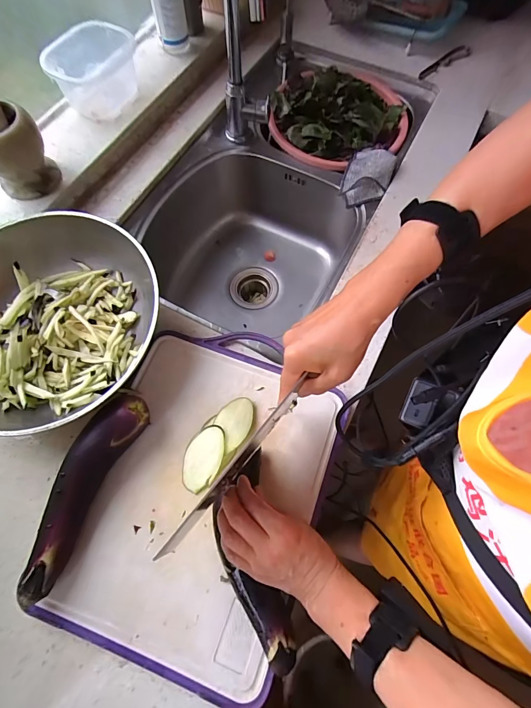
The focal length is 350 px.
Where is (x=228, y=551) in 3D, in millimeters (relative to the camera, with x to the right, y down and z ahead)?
(-38, 199, 352)

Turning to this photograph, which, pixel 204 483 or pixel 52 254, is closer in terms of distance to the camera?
pixel 204 483

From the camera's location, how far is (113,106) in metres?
0.667

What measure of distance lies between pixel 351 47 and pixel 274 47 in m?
0.184

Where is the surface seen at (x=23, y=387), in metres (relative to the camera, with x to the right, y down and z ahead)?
(-0.319, 0.045, 0.459)

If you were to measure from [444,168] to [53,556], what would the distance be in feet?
2.928

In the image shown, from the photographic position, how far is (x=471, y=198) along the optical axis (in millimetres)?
291

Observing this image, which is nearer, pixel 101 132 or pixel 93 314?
pixel 93 314

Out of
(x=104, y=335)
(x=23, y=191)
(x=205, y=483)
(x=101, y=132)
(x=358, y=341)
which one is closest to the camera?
(x=358, y=341)

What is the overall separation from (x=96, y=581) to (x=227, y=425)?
0.753 feet

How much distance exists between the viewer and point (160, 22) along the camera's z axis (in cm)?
68.7

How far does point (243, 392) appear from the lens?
0.489m

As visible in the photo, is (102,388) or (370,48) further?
(370,48)

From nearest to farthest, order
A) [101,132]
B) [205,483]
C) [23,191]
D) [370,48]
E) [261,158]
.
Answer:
[205,483] < [23,191] < [101,132] < [261,158] < [370,48]

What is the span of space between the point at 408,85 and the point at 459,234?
0.727m

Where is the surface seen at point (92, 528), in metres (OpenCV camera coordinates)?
(-0.210, 0.211, 0.422)

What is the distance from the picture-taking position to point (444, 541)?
1.237 ft

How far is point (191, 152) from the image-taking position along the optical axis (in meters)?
0.717

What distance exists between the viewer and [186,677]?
14.80 inches

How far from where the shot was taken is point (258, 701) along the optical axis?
1.203ft

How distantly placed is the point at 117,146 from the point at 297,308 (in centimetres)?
47.6

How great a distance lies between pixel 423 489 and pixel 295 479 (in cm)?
16.3

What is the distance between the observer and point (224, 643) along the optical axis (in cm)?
38.6
